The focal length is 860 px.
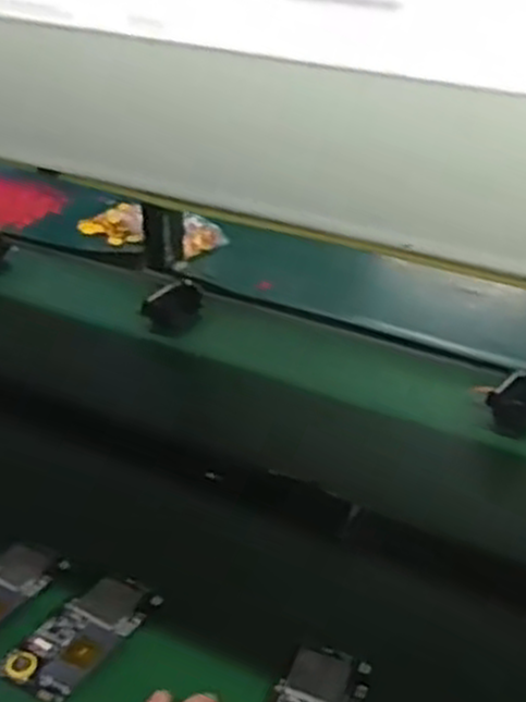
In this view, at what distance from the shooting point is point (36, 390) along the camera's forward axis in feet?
4.195

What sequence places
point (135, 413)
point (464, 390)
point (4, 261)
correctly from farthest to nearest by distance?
point (135, 413) → point (4, 261) → point (464, 390)

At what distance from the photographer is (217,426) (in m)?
1.393

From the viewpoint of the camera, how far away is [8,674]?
62.5 centimetres

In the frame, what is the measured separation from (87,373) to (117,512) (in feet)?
0.789

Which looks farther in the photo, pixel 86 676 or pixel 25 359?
pixel 25 359

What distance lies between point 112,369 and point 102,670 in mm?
746

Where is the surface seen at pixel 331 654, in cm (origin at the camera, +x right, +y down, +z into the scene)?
(5.2, 23.0, 63.6)

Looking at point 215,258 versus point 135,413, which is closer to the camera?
point 215,258

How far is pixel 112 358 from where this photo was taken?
1.333m

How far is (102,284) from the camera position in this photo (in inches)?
47.94

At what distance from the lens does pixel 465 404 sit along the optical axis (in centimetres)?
93.3

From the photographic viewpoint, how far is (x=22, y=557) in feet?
2.457

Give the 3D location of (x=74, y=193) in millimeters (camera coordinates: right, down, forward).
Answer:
(-308, -257, 1469)

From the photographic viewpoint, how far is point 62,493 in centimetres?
134.8

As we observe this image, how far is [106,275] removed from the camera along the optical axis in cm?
122.0

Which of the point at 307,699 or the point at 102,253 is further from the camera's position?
the point at 102,253

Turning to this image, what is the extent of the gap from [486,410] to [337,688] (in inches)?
16.07

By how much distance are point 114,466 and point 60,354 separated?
212 mm

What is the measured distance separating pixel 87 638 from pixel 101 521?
0.760 metres

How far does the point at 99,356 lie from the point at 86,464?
175 millimetres

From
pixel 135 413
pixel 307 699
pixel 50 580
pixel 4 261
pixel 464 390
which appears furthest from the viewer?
pixel 135 413

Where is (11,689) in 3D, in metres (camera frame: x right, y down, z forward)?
(-0.182, 0.246, 0.620)
